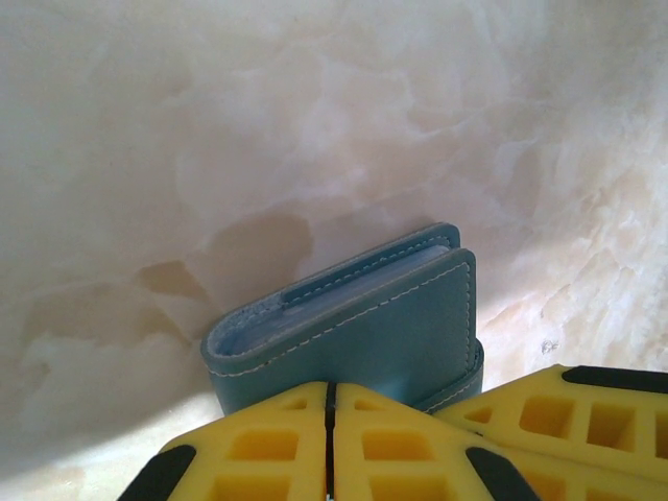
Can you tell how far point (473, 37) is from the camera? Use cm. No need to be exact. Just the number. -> 11
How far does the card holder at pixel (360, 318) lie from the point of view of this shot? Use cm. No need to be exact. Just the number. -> 9
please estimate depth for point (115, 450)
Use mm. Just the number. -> 89
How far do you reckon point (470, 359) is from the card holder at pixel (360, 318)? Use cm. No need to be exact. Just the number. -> 5
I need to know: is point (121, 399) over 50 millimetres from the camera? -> yes
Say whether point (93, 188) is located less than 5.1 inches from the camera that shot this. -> yes
